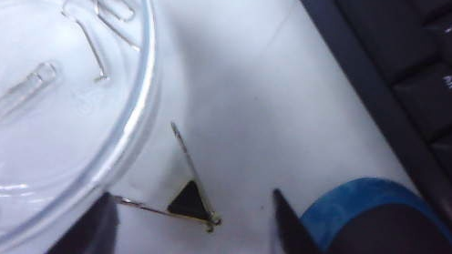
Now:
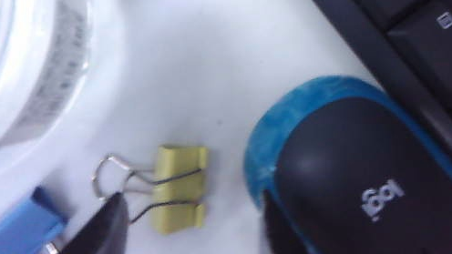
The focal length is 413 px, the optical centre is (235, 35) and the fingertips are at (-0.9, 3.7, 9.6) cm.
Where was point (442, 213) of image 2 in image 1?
out of view
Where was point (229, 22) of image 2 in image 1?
[281, 109]
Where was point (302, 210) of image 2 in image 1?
out of view
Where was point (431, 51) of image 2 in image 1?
out of view
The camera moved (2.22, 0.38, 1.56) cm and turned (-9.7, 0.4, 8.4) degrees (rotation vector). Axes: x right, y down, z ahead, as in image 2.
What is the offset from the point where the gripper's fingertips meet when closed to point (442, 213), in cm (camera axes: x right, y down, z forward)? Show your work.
In image 1: out of view, so can't triangulate
Estimated depth ≈ 11.5 cm
Right of the camera = (x - centre x) · depth / focal length = (442 - 235) · 11.5 / 413 = 5.8 cm
Down from the camera = (y - centre y) · depth / focal length = (213 - 35) · 11.5 / 413 = 5.0 cm
From the fingertips = (right, down, depth) - fingertips = (5.8, 5.0, 11.5) - (-0.9, 3.7, 9.6) = (6.7, 1.3, 1.9) cm
Would the fingertips close on that exact spot? no
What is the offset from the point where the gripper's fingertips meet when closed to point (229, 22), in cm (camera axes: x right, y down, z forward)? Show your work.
In image 1: (281, 109)
Lens distortion: small
With the camera's turn undone = (281, 109) rotated by (9.7, -0.4, -8.4) degrees = (283, 31)
Disparity in x = 283 - 229 = 54 px
Pixels from centre = 283 - 235 = 48 px
Depth = (focal length · move right - pixels from centre · move ahead) / disparity = (413 · 2.22 - 48 · 1.56) / 54 = (916.86 - 74.88) / 54 = 841.98 / 54 = 15.6 cm
Right of the camera = (x - centre x) · depth / focal length = (229 - 235) · 15.6 / 413 = -0.2 cm
Down from the camera = (y - centre y) · depth / focal length = (22 - 35) · 15.6 / 413 = -0.5 cm
From the fingertips = (right, down, depth) - fingertips = (-0.2, -0.5, 15.6) - (-0.9, 3.7, 9.6) = (0.7, -4.2, 6.0) cm
Would the fingertips close on that exact spot? no
